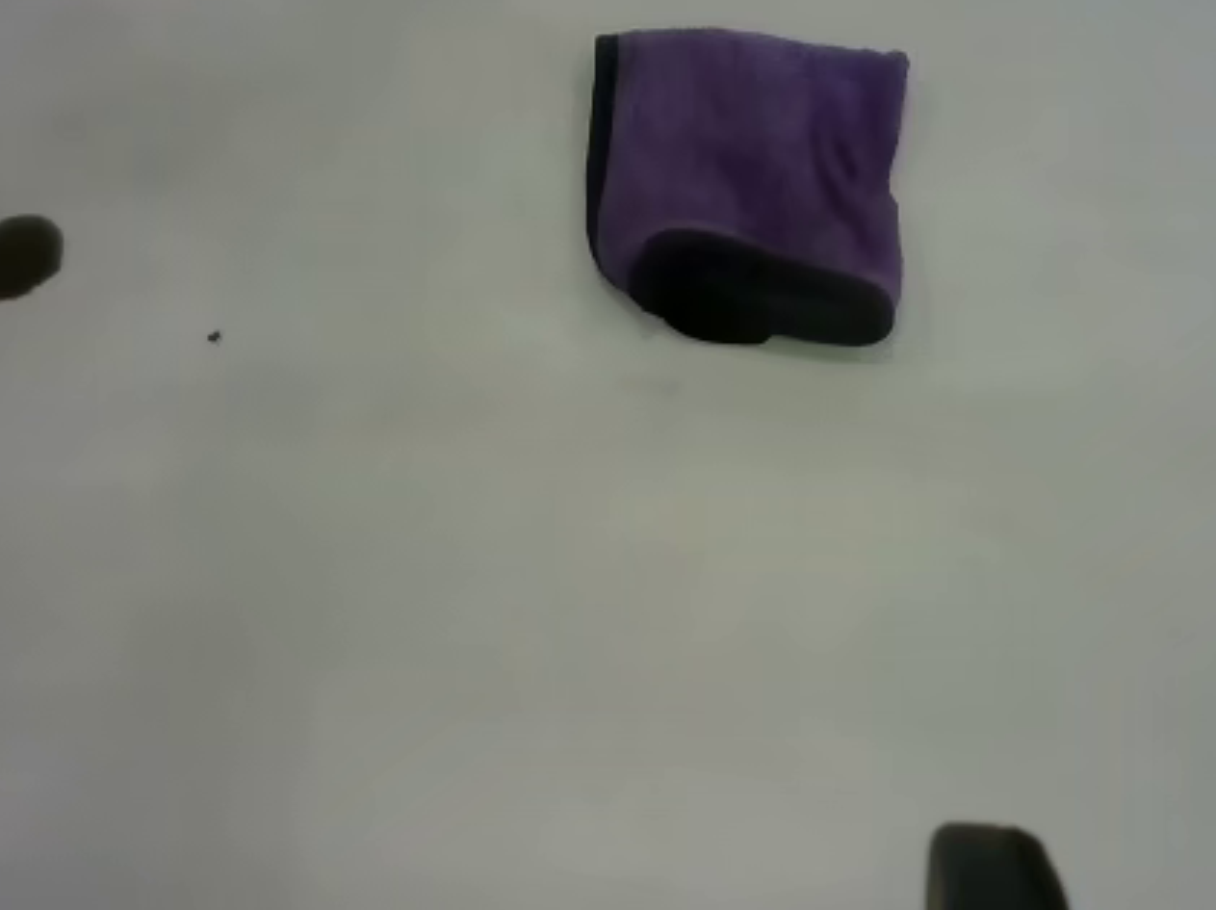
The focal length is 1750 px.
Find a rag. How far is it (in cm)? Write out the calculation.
Location: (752, 186)
Edges: (586, 183), (890, 192)
Apparent size = √((890 − 586)² + (192 − 183)²) = 304 px
Real size ≈ 10.0 cm
Distance = focal length × real size / apparent size = 1750 × 10.0 / 304 = 57.6 cm
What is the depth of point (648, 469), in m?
0.545
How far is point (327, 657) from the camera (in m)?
0.516
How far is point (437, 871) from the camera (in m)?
0.481
